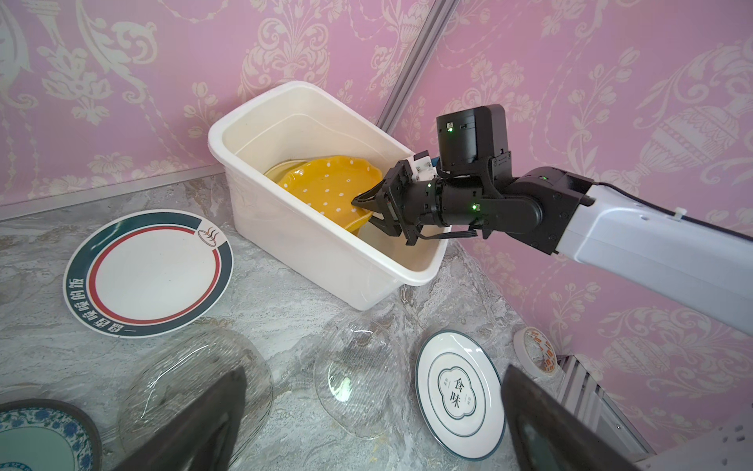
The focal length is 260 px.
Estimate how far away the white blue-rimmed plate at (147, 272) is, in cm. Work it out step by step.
True size ≈ 17.6 cm
Edges: (128, 215), (167, 331)
Apparent size = √((167 - 128)² + (331 - 215)²) = 122 px
Depth = focal length · true size / apparent size = 260 · 17.6 / 122 = 37.5 cm
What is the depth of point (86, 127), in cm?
35.3
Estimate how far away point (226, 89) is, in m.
0.427
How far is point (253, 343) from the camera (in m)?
0.377
